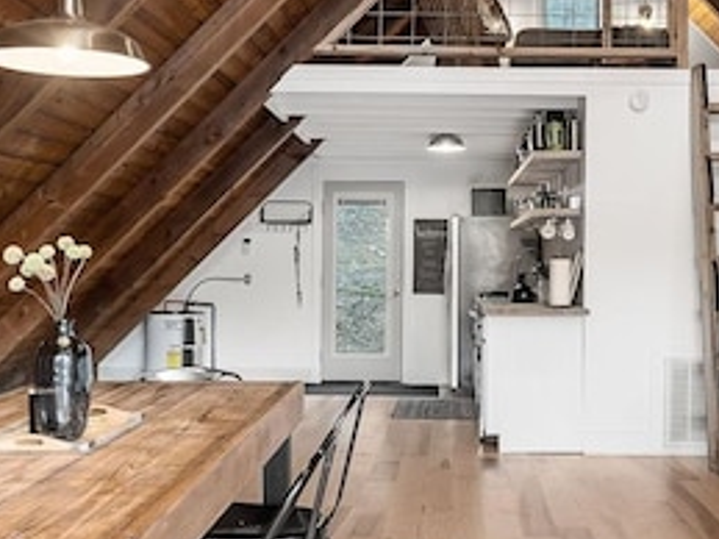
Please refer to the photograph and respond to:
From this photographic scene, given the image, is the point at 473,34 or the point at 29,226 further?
the point at 473,34

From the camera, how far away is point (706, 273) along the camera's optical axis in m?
6.07

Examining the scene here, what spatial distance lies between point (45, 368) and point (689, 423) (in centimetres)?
476

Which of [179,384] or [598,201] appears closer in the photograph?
[179,384]

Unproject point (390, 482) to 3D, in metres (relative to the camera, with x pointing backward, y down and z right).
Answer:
(-5.53, 1.10, 0.16)

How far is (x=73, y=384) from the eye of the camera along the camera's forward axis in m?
2.44

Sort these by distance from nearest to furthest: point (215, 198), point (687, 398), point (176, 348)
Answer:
point (687, 398), point (215, 198), point (176, 348)

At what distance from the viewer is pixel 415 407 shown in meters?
8.55

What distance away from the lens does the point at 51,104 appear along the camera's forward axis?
4.05 metres

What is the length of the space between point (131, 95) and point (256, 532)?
2.37 m

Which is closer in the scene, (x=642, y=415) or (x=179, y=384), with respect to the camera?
(x=179, y=384)

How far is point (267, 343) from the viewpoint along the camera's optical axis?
34.3 ft

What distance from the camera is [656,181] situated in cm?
639

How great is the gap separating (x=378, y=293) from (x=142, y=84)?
6093mm

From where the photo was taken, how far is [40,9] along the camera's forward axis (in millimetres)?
3683

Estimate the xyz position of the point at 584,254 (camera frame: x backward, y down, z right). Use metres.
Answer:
(-6.44, -0.09, 1.36)

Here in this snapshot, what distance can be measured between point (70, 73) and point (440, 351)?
7891 mm

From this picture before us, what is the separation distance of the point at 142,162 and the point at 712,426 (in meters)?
3.42

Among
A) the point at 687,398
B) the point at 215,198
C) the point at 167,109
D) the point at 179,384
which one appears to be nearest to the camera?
the point at 179,384

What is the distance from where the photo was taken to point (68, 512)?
1727 millimetres

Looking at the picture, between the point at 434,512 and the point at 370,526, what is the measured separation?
0.39 m

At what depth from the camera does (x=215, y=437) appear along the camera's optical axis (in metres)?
2.53

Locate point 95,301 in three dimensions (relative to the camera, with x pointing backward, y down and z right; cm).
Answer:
(-767, 23, -180)
